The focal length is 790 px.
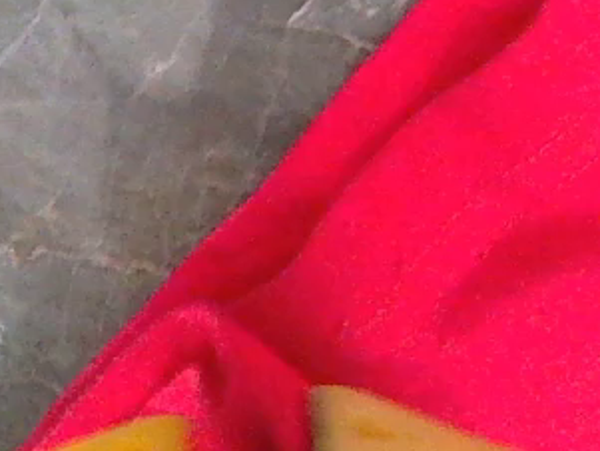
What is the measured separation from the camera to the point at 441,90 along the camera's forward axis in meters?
0.109

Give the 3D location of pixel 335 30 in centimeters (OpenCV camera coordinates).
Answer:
(0.5, -2.7, 10.8)

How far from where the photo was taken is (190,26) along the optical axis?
0.352 ft

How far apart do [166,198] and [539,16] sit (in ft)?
0.190

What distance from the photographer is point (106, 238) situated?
0.386 feet

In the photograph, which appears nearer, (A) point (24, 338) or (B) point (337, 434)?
(B) point (337, 434)

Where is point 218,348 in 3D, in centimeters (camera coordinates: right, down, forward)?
(-1.2, 1.7, 11.1)

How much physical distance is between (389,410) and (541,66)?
1.96 inches

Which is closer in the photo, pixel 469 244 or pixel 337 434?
pixel 337 434

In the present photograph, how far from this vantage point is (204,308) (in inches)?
4.44

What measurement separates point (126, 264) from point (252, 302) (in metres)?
0.021

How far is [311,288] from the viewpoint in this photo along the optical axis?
0.114 m

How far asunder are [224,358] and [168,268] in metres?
0.018

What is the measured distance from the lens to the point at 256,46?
0.356 ft

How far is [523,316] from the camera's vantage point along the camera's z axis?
11.7 cm

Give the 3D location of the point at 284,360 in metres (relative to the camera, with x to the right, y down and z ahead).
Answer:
(-0.003, 0.019, 0.116)

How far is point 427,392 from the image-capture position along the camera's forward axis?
0.120 m

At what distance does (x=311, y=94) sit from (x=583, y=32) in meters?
0.037

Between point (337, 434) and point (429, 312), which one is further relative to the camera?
point (429, 312)

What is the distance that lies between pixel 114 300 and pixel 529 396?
0.063 metres

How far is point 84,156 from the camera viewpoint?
0.113m
